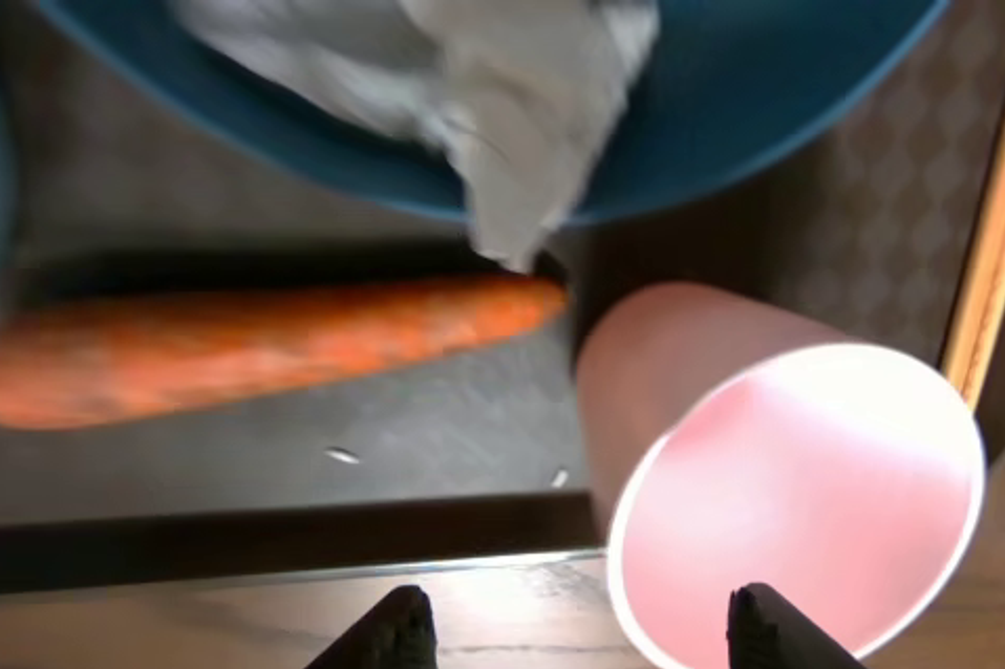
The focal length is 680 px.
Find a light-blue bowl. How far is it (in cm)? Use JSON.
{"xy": [766, 63], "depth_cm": 14.6}
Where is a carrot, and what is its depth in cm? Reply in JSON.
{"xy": [108, 359], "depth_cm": 14.4}
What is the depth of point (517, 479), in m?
0.209
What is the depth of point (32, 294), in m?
0.160
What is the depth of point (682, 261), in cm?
19.3
